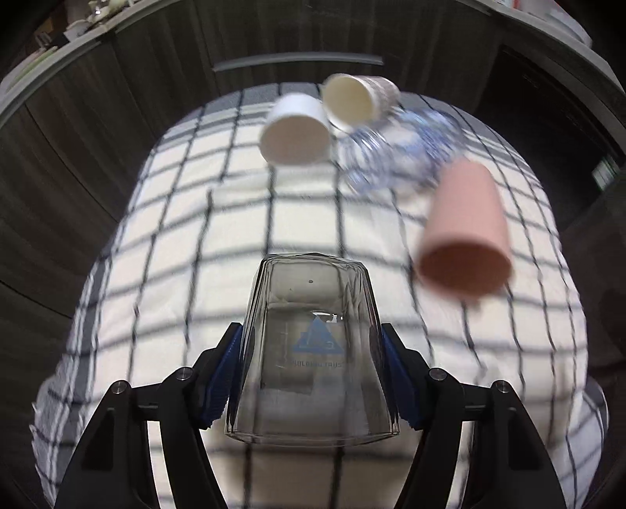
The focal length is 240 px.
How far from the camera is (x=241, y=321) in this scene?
165mm

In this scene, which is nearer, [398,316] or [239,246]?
[398,316]

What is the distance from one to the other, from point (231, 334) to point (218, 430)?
0.10 metres

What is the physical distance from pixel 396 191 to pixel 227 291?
7.01 inches

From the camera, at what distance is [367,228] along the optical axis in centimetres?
19.7

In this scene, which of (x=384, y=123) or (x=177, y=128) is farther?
(x=177, y=128)

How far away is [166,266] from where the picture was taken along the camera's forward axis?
0.605 ft

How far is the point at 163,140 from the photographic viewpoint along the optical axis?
27.5cm

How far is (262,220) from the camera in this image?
202 millimetres

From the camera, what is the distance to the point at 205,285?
177 mm

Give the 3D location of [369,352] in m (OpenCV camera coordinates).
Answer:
(0.024, 0.036, 0.093)

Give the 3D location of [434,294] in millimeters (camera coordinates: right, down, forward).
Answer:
(97, 23, 170)

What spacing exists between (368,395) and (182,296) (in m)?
0.16

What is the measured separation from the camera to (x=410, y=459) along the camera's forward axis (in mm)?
116

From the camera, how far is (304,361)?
0.292ft

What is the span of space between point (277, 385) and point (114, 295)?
199 mm

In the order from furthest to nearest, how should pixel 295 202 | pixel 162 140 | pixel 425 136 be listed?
1. pixel 162 140
2. pixel 295 202
3. pixel 425 136

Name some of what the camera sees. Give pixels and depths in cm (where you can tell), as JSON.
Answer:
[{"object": "pink cup", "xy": [463, 231], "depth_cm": 11.9}, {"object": "white cup", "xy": [295, 130], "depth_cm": 18.4}, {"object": "clear smoked glass cup", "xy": [313, 352]}, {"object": "patterned paper cup", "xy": [358, 100], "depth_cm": 21.4}]
